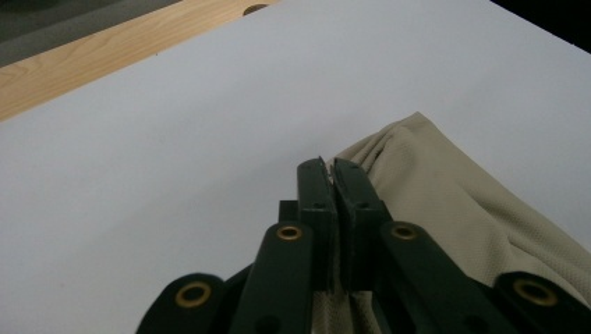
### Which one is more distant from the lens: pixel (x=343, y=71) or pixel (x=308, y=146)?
Pixel (x=343, y=71).

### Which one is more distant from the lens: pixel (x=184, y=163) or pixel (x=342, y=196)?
Pixel (x=184, y=163).

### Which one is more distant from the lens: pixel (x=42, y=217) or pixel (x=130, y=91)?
Pixel (x=130, y=91).

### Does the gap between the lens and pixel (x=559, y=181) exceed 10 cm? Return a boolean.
True

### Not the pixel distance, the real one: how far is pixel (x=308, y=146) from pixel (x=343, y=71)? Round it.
10 cm.

